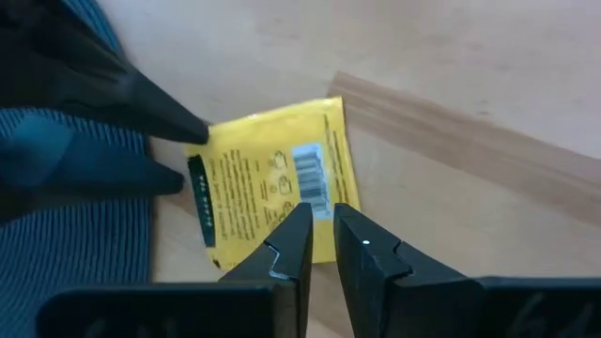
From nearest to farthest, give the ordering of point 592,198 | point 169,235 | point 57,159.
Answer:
point 592,198
point 57,159
point 169,235

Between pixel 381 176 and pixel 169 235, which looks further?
pixel 169 235

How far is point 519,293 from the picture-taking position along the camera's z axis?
34 mm

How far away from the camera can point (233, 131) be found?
0.449 feet

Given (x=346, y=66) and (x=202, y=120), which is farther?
(x=202, y=120)

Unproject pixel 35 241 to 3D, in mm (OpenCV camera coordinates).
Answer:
(-165, 47, 189)

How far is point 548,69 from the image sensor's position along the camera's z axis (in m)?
0.10

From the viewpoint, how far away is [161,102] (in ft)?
0.39

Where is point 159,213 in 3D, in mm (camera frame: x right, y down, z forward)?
(-72, 24, 156)

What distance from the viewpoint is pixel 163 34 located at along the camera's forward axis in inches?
6.05

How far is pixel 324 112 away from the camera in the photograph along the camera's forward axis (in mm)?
125

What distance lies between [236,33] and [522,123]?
0.12m

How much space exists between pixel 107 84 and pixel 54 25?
24mm

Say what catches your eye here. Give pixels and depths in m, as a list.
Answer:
- sachet (268, 178): 0.133 m

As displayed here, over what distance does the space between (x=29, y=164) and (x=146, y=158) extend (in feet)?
0.15

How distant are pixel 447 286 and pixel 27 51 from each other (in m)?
0.12

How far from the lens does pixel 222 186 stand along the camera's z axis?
139 millimetres

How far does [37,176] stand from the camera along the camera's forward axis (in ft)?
0.39
